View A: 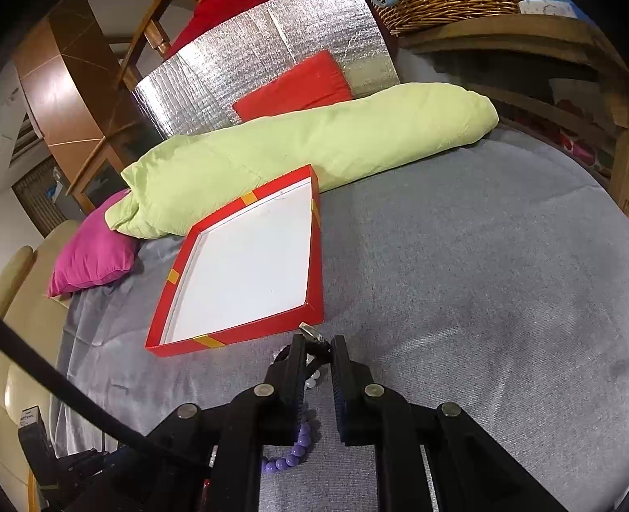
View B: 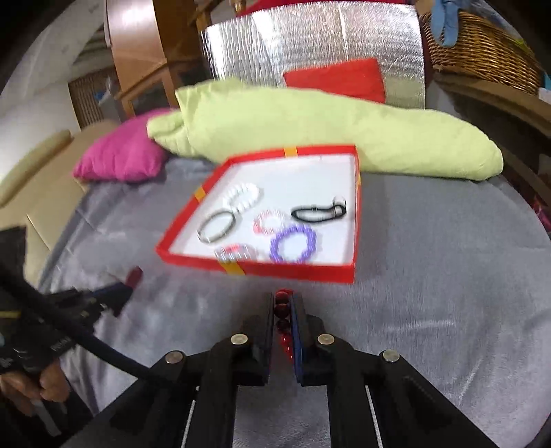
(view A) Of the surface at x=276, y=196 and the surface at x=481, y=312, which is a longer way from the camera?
surface at x=276, y=196
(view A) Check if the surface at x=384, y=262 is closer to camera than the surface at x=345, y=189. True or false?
true
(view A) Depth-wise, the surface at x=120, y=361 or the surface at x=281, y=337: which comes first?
surface at x=281, y=337
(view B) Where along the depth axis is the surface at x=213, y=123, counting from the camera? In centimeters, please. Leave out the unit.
38.4
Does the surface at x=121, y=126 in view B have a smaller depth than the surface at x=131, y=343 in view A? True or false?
false
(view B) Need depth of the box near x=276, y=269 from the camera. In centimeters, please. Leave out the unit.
20.5
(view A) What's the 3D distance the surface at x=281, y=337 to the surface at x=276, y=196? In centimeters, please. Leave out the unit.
26.0
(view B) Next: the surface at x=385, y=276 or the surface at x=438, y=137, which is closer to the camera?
surface at x=385, y=276
